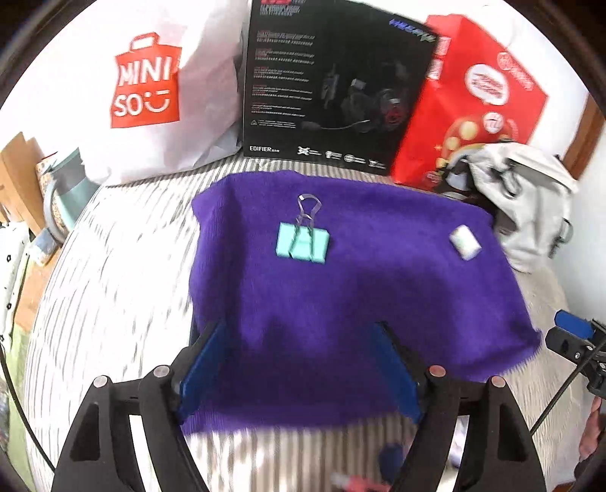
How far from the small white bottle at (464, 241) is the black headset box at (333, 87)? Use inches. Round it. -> 9
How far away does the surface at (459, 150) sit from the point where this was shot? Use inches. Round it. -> 9
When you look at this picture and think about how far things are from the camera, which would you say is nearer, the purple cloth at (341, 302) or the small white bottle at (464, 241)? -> purple cloth
